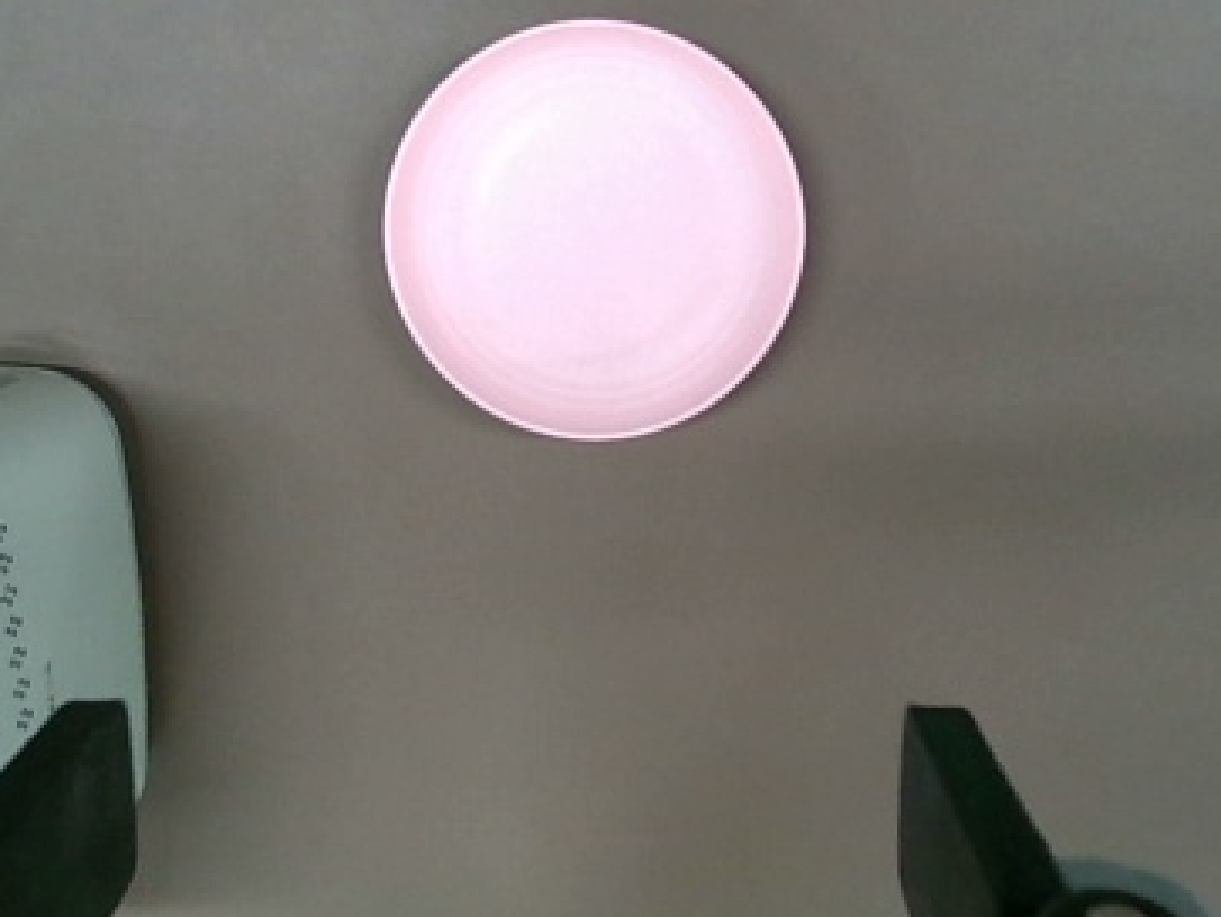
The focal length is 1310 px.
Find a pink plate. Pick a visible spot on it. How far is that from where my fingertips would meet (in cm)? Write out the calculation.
Where the fingertips would meet: pixel (515, 784), depth ~ 16.4 cm
Pink plate: pixel (591, 200), depth ~ 64.1 cm
Forward = object depth - fingertip depth = 64.1 - 16.4 = 47.7 cm
Right of the fingertips ~ 0.8 cm
Down from the fingertips ~ -10.6 cm
Distance = sqrt(forward**2 + right**2 + down**2) = sqrt(47.7**2 + 0.8**2 + (-10.6)**2) = 48.9 cm
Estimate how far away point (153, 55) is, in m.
0.643
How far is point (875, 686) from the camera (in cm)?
67.1
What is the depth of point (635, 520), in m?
0.665
